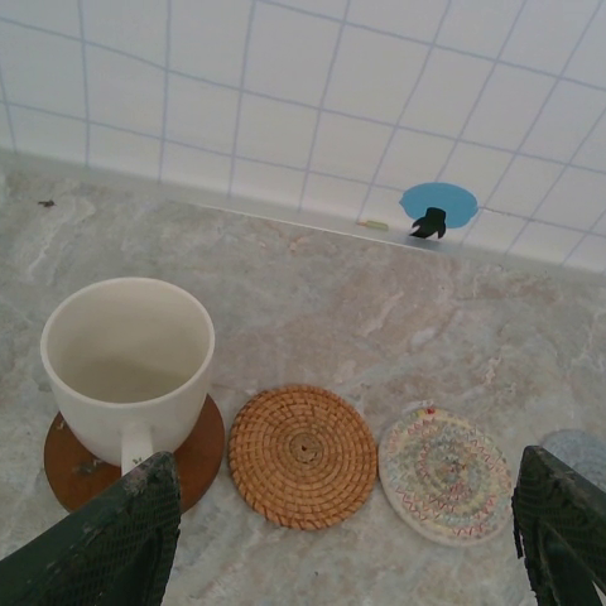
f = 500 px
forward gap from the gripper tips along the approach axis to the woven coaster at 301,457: 18.9 cm
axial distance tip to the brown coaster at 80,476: 14.4 cm
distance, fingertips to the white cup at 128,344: 23.6 cm
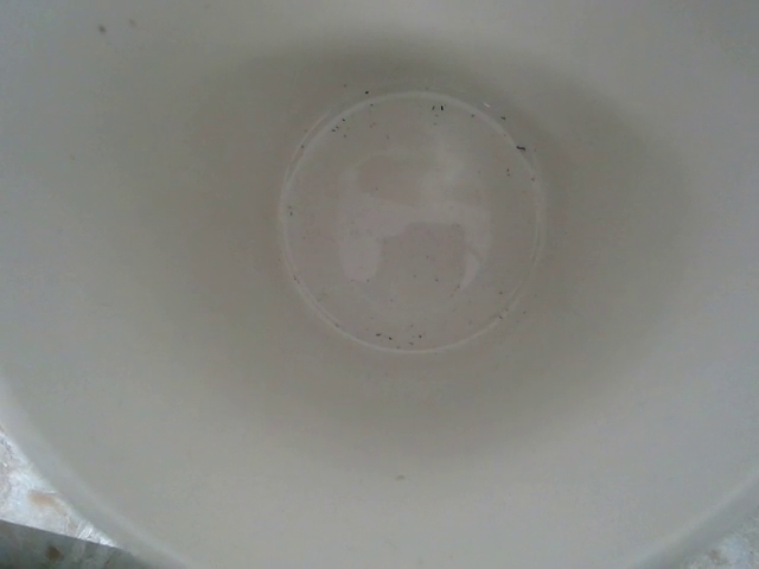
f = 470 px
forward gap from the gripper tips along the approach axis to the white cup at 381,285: 4.2 cm
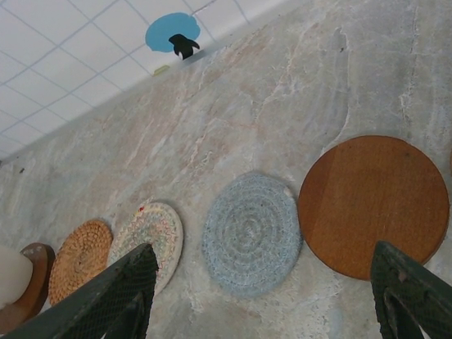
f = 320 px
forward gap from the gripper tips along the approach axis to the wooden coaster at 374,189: 13.0 cm
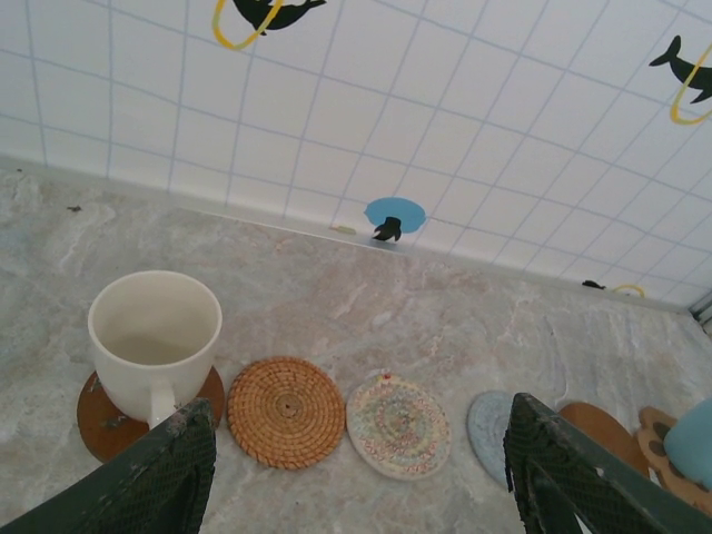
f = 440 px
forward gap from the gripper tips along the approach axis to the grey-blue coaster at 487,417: 26.2 cm
